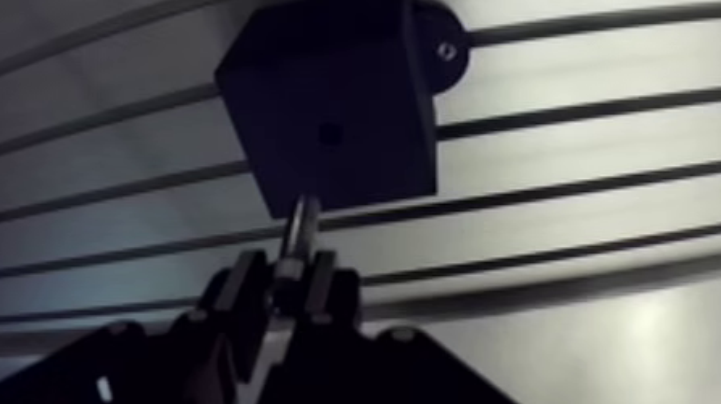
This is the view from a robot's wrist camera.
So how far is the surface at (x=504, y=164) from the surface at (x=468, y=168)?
2.0 centimetres
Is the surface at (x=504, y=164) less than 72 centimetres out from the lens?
Yes
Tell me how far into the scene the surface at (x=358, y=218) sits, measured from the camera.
36.7 centimetres
